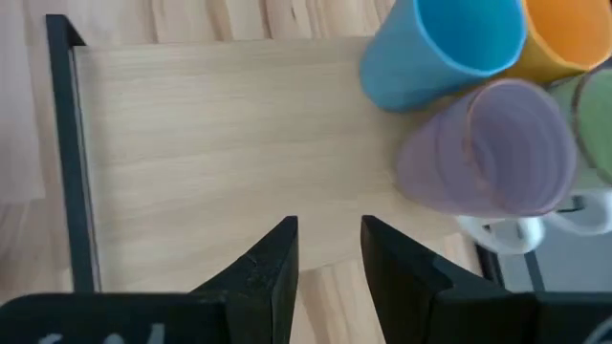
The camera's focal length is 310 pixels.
does the camera sit more than 22in from the purple mug located at <488, 143>
True or false?
False.
Tell me how far into the scene the shelf board located at <211, 143> sits, measured from the camera.
9in.
Give an estimate of the distance between the shelf board located at <211, 143> and the purple mug located at <488, 143>.
8in.
